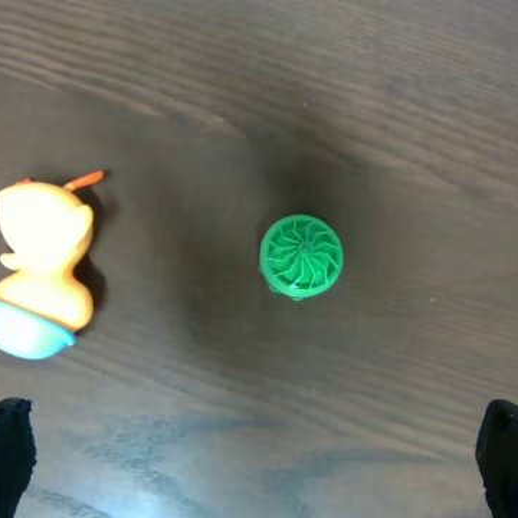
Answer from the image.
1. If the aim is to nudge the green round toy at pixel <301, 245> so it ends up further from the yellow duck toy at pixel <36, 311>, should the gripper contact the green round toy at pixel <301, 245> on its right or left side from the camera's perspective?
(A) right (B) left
B
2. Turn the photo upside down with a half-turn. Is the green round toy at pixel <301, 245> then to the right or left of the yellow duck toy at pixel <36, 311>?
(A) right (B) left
B
